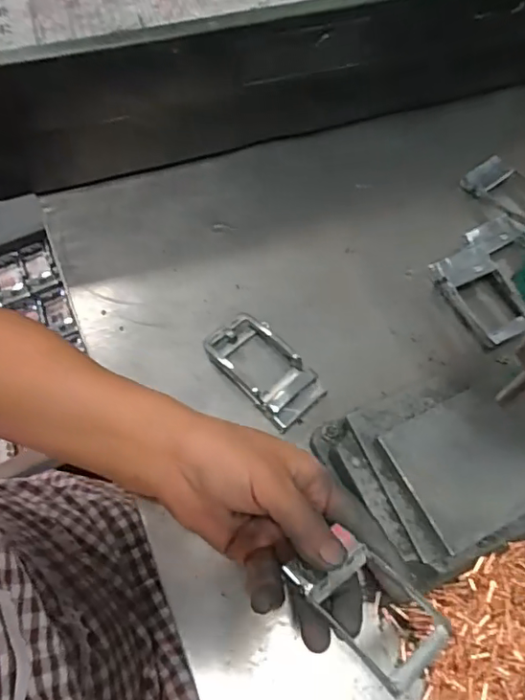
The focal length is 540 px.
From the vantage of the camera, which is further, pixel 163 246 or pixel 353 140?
pixel 353 140

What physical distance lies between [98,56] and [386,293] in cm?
24.2

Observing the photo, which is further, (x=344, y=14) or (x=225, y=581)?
(x=344, y=14)

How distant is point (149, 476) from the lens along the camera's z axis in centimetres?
28.0

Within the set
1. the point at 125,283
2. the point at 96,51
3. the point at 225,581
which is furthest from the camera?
the point at 125,283

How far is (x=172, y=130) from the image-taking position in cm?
41.3

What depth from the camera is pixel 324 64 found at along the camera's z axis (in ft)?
1.29

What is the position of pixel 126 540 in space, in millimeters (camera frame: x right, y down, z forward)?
(-127, 179, 503)

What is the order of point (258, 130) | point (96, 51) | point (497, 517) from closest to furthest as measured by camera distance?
point (497, 517) < point (96, 51) < point (258, 130)

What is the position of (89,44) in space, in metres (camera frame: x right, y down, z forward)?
(-0.105, -0.185, 0.339)

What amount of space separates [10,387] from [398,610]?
25.6cm

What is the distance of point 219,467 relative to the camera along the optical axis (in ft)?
0.87

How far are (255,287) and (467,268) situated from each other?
0.15 meters

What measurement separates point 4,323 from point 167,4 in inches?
11.58

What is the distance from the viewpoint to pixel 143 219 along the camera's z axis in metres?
0.42

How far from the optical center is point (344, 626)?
23.8 cm

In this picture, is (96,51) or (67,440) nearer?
(67,440)

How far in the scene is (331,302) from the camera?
0.39 metres

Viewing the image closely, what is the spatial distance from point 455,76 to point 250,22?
0.637 ft

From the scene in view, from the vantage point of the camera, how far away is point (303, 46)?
14.87 inches

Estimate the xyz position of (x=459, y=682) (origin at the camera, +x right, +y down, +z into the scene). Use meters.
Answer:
(0.104, 0.176, 0.280)

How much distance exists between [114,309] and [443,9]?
1.011 ft

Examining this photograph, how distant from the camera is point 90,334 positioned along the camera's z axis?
0.38m
